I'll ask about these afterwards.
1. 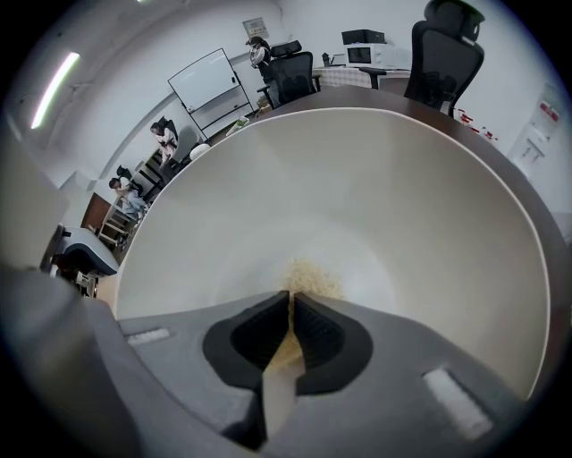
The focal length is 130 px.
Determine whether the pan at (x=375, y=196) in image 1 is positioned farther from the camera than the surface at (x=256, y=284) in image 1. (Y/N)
N

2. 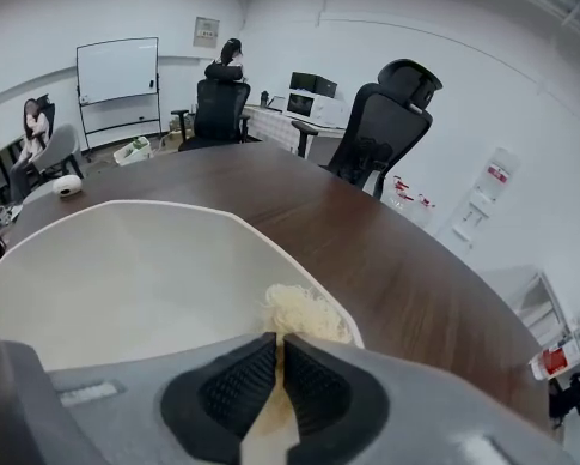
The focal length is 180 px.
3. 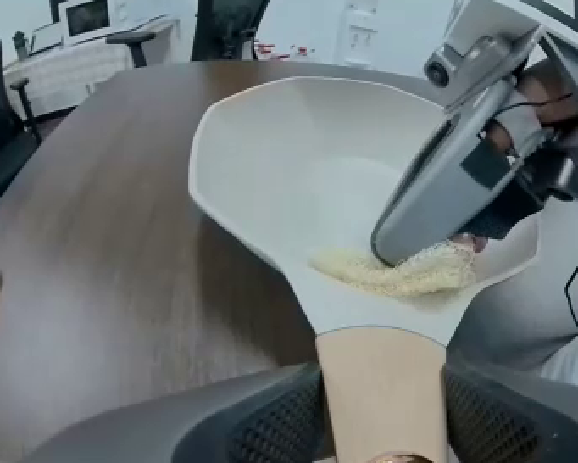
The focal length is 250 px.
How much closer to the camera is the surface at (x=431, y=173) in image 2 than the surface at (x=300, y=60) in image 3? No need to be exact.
30 centimetres

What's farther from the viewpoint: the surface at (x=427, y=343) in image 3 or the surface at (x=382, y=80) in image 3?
the surface at (x=382, y=80) in image 3

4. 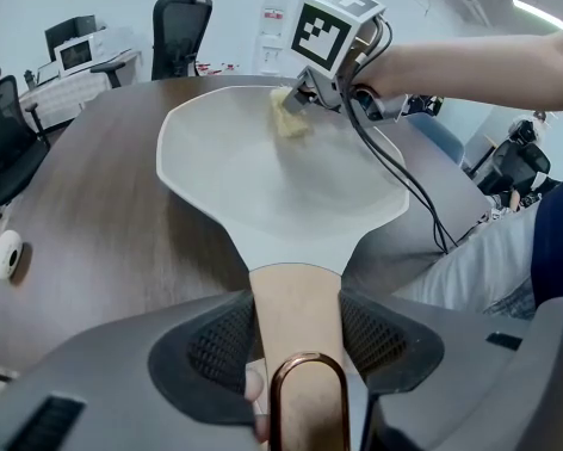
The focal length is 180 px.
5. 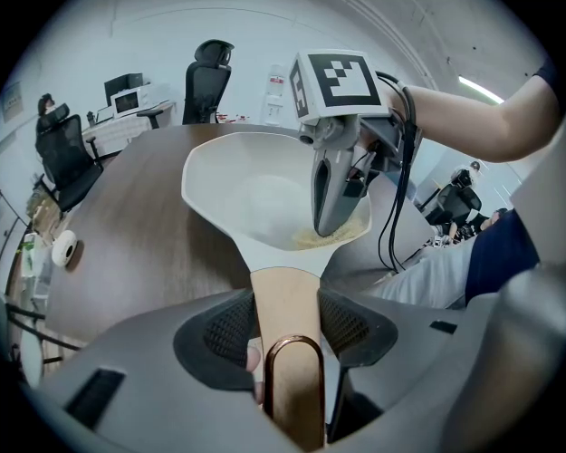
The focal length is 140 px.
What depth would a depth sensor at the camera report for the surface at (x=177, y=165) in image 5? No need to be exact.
30 centimetres

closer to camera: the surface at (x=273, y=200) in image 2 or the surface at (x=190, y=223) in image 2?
the surface at (x=190, y=223) in image 2

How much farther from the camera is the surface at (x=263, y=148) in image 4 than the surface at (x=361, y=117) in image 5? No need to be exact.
22 centimetres

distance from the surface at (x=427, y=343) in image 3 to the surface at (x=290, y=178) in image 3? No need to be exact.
24 centimetres

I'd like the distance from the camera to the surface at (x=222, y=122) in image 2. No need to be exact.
164 centimetres

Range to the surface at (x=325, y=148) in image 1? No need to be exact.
12 centimetres

